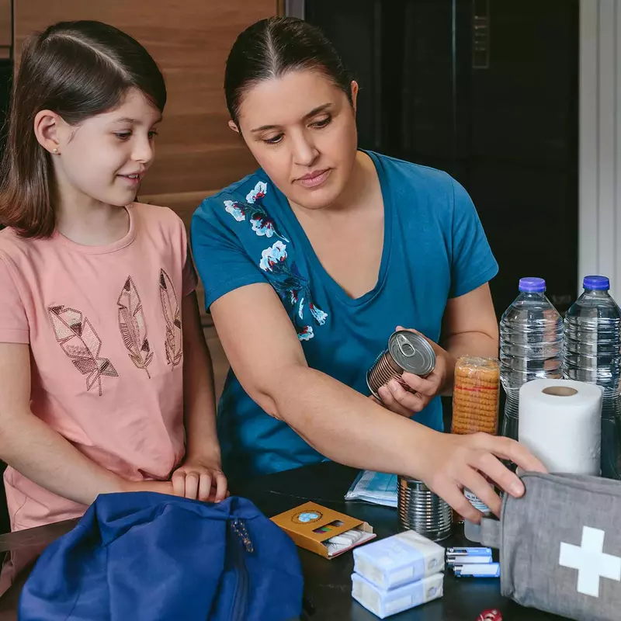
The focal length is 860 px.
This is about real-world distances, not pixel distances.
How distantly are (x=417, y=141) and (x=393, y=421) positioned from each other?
1.72 meters

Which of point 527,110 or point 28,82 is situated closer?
point 28,82

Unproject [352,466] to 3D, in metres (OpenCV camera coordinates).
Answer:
(0.05, 0.20, 1.10)

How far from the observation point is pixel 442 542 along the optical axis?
100 centimetres

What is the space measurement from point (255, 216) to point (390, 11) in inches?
54.6

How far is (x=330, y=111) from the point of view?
4.15ft

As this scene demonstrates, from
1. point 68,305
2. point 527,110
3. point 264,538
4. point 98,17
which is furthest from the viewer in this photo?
point 527,110

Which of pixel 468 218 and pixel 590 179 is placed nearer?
pixel 468 218

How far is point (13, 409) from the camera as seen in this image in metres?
1.18

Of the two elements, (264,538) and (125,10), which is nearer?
(264,538)

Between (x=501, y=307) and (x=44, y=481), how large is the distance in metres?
1.86

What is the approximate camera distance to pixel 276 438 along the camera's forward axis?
1399 mm

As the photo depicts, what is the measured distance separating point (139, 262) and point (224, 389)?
28 cm

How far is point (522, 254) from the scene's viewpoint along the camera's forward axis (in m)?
2.83

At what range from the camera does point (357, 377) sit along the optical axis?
140 centimetres

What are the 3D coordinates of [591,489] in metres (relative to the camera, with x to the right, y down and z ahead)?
(0.27, 0.17, 0.82)

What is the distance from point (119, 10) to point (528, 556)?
166cm

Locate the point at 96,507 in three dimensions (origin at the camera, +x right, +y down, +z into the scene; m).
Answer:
(-0.23, 0.21, 0.94)

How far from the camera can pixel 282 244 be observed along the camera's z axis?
4.50 ft

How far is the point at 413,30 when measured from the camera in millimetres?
2547

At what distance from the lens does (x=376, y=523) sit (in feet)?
3.44

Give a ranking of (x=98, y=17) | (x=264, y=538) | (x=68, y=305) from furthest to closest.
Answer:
1. (x=98, y=17)
2. (x=68, y=305)
3. (x=264, y=538)

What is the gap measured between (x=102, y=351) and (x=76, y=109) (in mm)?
352
